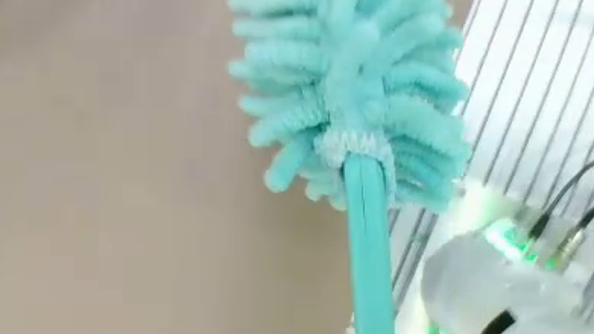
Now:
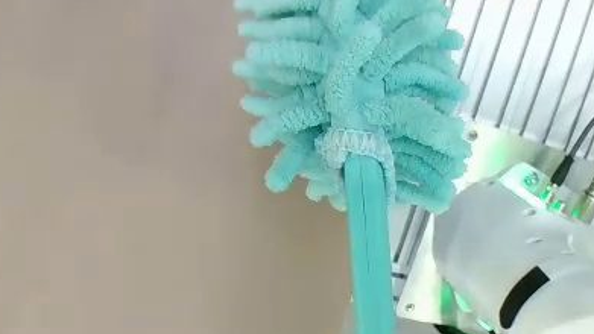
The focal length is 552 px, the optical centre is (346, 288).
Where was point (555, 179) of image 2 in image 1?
[532, 234]
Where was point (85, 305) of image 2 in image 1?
[116, 320]
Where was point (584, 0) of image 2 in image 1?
[569, 74]
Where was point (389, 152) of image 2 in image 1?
moved
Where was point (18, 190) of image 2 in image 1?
[66, 215]
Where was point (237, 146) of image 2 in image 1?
[260, 194]
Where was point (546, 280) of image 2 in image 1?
[514, 320]
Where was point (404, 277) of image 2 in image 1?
[395, 314]
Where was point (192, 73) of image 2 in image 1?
[226, 129]
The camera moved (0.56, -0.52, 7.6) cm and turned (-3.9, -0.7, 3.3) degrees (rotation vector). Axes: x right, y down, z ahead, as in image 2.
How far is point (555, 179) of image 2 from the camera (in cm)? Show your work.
Same point in image 1: (532, 234)
Lens distortion: too large to triangulate
Depth ≈ 53.8 cm
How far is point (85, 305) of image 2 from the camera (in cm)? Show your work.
Same point in image 1: (116, 320)
Lens distortion: too large to triangulate
Depth ≈ 43.9 cm
